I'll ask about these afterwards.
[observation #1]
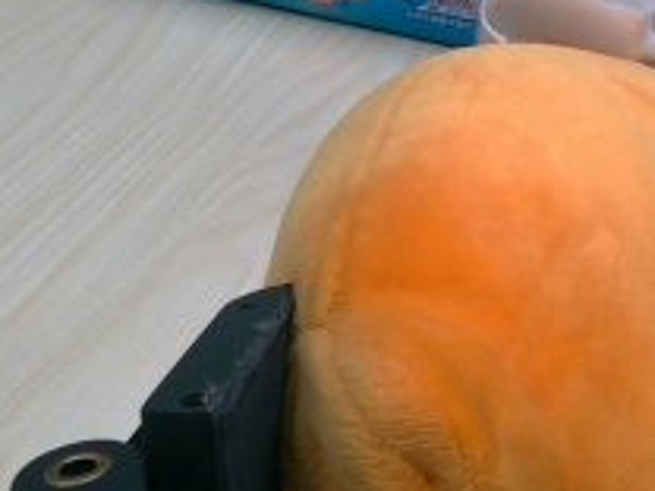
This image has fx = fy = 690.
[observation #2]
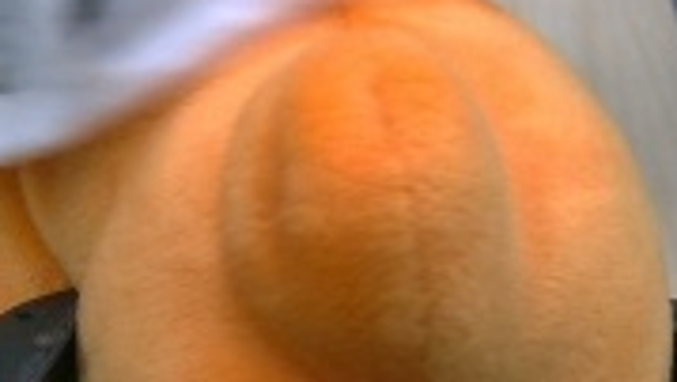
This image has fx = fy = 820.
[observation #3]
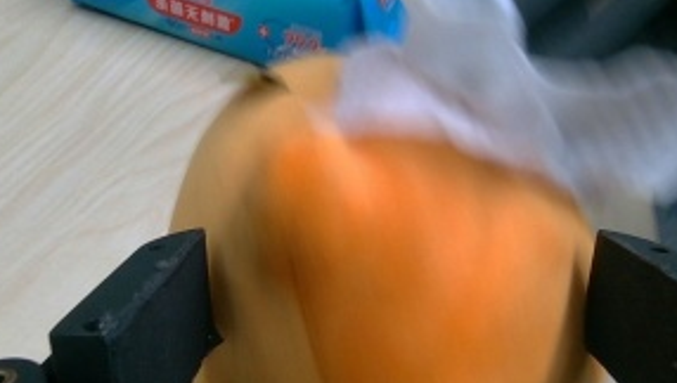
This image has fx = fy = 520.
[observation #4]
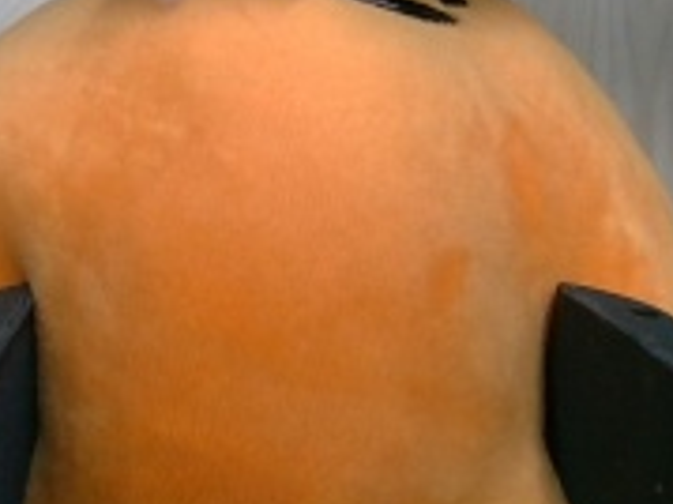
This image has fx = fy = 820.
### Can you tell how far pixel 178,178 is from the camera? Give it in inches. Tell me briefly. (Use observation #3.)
Maybe 9.5 inches.

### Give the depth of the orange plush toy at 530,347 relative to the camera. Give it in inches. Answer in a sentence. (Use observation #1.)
Its depth is about 3.1 inches.

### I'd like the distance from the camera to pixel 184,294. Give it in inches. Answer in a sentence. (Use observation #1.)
It's roughly 8.8 inches from the lens.

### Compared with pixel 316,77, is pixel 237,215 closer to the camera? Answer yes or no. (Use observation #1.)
yes

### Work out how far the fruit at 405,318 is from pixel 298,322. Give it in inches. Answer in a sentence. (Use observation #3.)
It's about 0.6 inches.

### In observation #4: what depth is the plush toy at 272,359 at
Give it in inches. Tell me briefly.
Maybe 3.2 inches.

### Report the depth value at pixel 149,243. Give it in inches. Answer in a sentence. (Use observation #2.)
I'd estimate 3.0 inches.

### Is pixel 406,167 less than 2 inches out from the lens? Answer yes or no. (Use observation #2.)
no

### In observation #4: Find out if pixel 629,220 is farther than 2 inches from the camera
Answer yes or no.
yes

